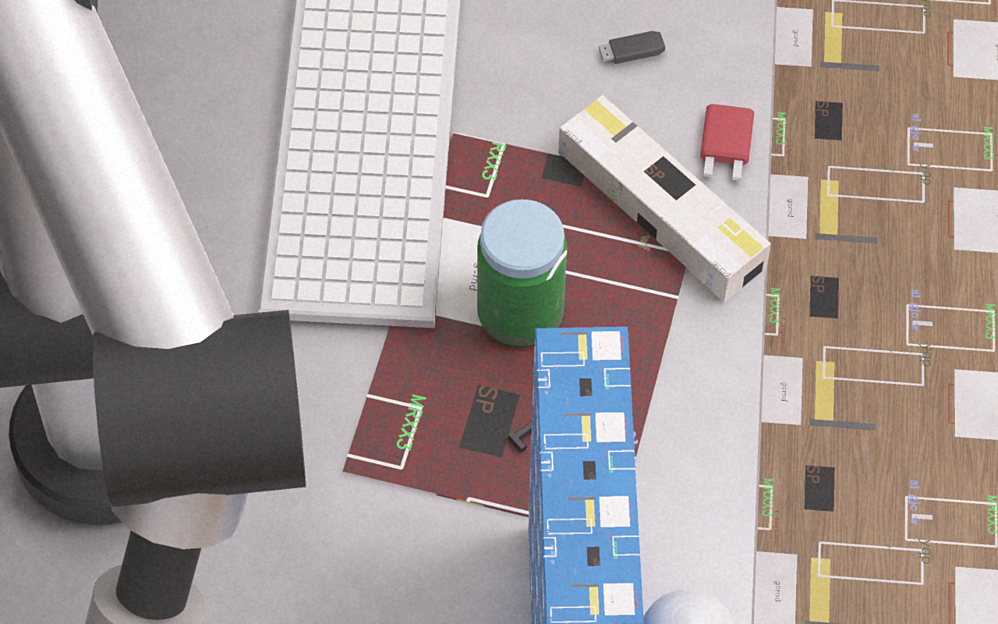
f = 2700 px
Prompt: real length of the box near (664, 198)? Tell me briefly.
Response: It comes to about 0.2 metres.

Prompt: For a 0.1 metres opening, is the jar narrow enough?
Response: Yes

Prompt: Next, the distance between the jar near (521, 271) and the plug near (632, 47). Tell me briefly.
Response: Around 0.3 metres.

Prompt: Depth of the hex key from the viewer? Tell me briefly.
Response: Close to 1.9 metres.

